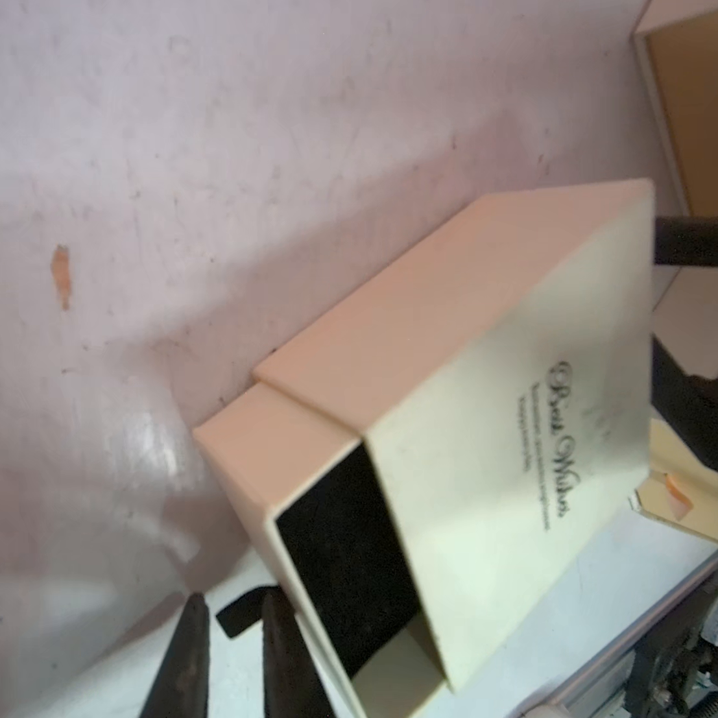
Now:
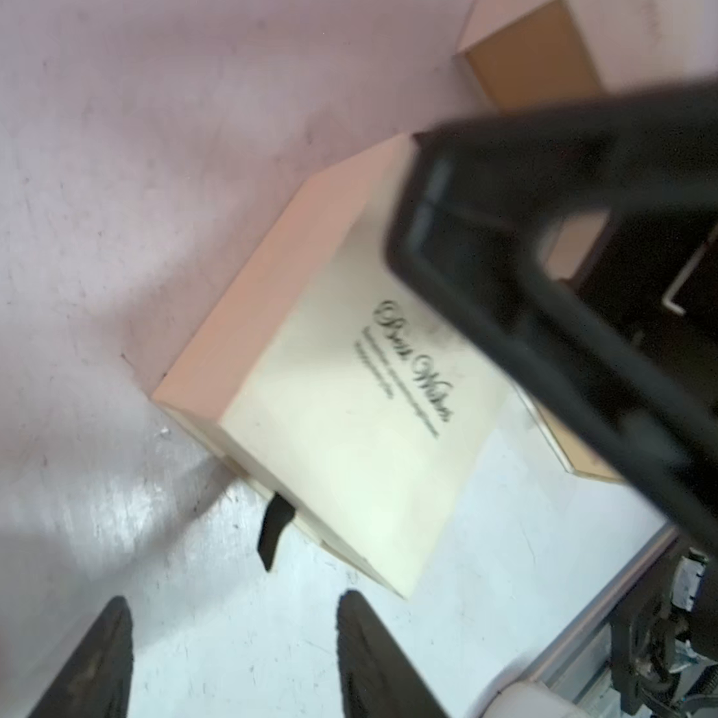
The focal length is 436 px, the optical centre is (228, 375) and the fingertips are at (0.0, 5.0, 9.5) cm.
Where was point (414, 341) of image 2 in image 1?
[568, 417]
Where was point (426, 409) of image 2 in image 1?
[549, 497]
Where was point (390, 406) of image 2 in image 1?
[523, 479]
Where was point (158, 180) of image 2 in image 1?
[282, 193]
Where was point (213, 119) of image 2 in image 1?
[352, 117]
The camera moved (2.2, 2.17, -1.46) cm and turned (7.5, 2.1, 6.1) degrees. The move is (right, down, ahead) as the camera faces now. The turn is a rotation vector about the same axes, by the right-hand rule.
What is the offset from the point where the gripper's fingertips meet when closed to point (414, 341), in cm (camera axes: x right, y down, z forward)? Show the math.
Match in image 1: (568, 417)
Lens distortion: small
With the camera's turn undone = (568, 417) rotated by (-7.5, -2.1, -6.1) degrees = (554, 438)
Shift in x = 554 - 414 = 140 px
Pixels from centre = 554 - 228 = 326 px
Depth = (focal length * move right - pixels from centre * move ahead) / shift = (436 * 2.2 - 326 * (-1.46)) / 140 = (959.2 - (-475.96)) / 140 = 1435.16 / 140 = 10.3 cm
Right of the camera = (x - centre x) * depth / focal length = (414 - 228) * 10.3 / 436 = 4.4 cm
Down from the camera = (y - centre y) * depth / focal length = (341 - 375) * 10.3 / 436 = -0.8 cm
Offset = (right, down, depth) - fingertips = (4.4, -0.8, 10.3) - (0.0, 5.0, 9.5) = (4.4, -5.8, 0.8) cm
Between the fingers? no
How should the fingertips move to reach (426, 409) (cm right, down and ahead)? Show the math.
Match in image 1: (549, 497)
Lens distortion: small
With the camera's turn undone = (549, 497) rotated by (-7.5, -2.1, -6.1) degrees = (552, 522)
Shift in x = 552 - 426 = 126 px
Pixels from centre = 552 - 228 = 324 px
Depth = (focal length * move right - pixels from centre * move ahead) / shift = (436 * 2.2 - 324 * (-1.46)) / 126 = (959.2 - (-473.04)) / 126 = 1432.24 / 126 = 11.4 cm
Right of the camera = (x - centre x) * depth / focal length = (426 - 228) * 11.4 / 436 = 5.2 cm
Down from the camera = (y - centre y) * depth / focal length = (409 - 375) * 11.4 / 436 = 0.9 cm
Offset = (right, down, depth) - fingertips = (5.2, 0.9, 11.4) - (0.0, 5.0, 9.5) = (5.2, -4.1, 1.9) cm
Between the fingers? no
